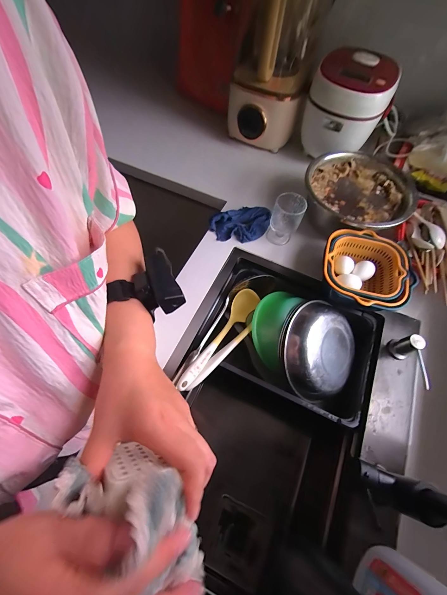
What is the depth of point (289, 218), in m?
0.573
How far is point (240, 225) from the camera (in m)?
0.616
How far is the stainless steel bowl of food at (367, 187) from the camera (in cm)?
61.1
